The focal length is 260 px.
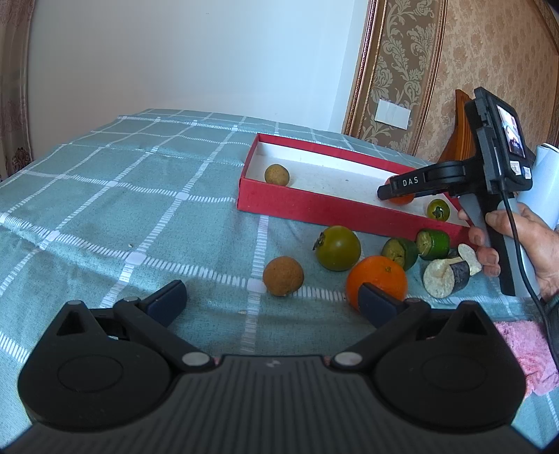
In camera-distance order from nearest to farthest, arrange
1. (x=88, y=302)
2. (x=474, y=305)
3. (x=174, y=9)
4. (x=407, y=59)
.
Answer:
(x=474, y=305)
(x=88, y=302)
(x=174, y=9)
(x=407, y=59)

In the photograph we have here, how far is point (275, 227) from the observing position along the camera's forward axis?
0.24m

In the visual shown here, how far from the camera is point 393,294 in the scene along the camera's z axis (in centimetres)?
14.9

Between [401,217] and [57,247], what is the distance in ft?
1.04

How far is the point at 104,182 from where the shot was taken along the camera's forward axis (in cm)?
25.5

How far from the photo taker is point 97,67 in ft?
2.07

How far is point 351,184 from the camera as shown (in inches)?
14.26

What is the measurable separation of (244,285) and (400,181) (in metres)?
0.20

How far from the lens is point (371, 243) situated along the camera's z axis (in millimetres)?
246

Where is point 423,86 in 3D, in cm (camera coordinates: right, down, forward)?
(63.8, -56.7, 86.0)

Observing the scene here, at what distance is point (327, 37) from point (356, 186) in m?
0.75

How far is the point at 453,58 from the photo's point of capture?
33.39 inches

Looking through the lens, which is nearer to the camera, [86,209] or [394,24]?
[86,209]

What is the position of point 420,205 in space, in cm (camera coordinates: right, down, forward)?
(23.0, -2.4, 35.9)

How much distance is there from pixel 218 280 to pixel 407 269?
0.530ft

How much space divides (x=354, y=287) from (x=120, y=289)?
153mm

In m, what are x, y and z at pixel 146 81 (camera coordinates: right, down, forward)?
(-0.429, -0.472, 0.719)

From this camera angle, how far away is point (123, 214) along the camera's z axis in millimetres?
213

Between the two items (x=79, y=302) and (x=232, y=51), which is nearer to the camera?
(x=79, y=302)

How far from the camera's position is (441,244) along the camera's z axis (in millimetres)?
224

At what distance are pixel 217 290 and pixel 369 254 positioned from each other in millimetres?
142

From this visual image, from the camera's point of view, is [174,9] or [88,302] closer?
[88,302]

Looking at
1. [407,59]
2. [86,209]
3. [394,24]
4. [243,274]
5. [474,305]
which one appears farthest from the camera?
[407,59]
